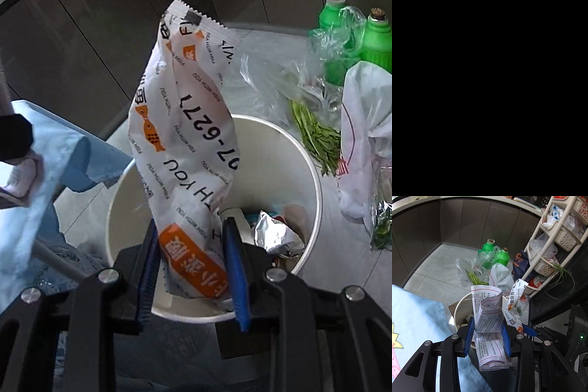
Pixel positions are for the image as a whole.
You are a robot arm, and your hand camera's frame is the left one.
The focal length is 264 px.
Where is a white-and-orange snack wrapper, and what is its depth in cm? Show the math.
Location: (185, 132)
Edge pixels: (133, 154), (239, 151)
Apparent size = sqrt((239 - 133)^2 + (154 - 151)^2) = 106 px
Real size ≈ 4.9 cm
Depth = focal length * real size / apparent size = 264 * 4.9 / 106 = 12.2 cm
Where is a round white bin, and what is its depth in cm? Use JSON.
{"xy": [315, 183], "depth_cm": 18.0}
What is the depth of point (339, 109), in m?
0.610
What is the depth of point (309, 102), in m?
0.725
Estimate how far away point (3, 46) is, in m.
0.661
